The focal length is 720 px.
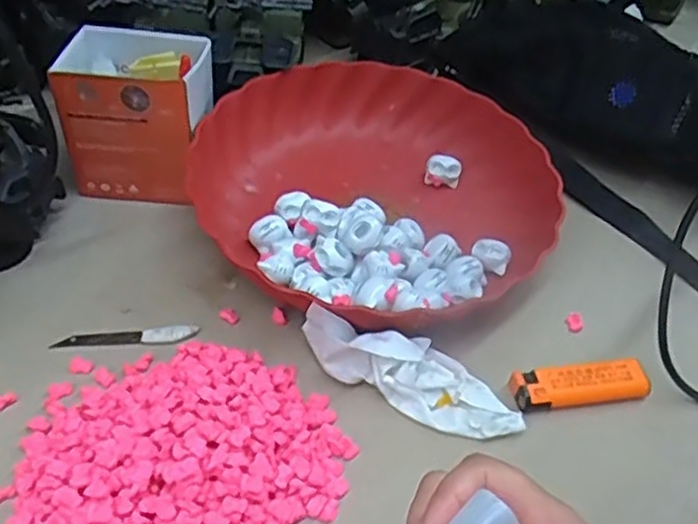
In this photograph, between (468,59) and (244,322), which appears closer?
(244,322)

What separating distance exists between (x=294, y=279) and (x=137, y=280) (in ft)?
0.349

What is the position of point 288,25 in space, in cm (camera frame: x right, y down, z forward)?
(-5.4, -21.5, 65.6)

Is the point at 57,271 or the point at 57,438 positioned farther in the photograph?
the point at 57,271

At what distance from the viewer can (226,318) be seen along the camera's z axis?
45.1cm

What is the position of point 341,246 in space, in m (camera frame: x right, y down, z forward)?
(-0.005, -0.010, 0.448)

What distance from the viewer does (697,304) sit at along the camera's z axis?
485 millimetres

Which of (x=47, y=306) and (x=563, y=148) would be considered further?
(x=563, y=148)

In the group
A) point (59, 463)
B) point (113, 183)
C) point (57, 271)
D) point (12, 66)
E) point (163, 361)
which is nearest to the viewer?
point (59, 463)

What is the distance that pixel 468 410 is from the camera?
0.395 m

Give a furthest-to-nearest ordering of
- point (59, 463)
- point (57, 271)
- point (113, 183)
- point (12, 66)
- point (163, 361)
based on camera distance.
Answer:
1. point (12, 66)
2. point (113, 183)
3. point (57, 271)
4. point (163, 361)
5. point (59, 463)

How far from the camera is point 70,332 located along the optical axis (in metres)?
0.436

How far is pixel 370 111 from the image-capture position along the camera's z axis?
57.5 centimetres

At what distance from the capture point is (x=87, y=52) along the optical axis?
1.631 feet

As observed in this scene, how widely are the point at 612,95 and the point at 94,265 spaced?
0.404 meters

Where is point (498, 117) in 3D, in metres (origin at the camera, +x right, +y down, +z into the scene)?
(0.114, -0.110, 0.547)

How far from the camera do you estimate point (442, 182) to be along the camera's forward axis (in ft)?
1.782

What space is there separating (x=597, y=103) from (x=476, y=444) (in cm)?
31.6

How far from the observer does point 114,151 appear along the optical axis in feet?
1.635

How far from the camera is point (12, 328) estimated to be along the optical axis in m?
0.432

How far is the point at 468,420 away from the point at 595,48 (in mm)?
337

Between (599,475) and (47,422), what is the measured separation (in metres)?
0.295

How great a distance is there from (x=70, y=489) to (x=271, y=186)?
0.262 meters
